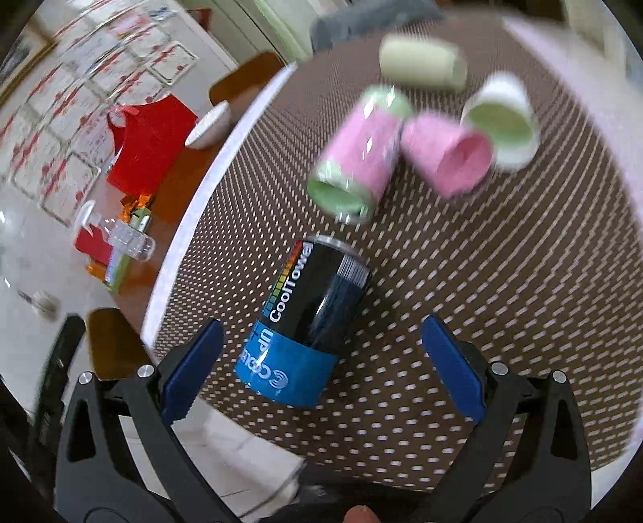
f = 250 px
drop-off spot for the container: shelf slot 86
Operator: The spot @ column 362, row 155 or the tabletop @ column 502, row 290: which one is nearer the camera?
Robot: the tabletop
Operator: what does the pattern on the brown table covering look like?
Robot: rows of small pale dashes
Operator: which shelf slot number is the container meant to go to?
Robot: slot 86
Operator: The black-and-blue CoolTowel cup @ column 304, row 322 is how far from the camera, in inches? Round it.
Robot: 6 inches
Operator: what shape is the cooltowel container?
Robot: it's a cylinder.
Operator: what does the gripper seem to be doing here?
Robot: reaching for items on a table
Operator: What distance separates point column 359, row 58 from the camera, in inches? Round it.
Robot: 17 inches
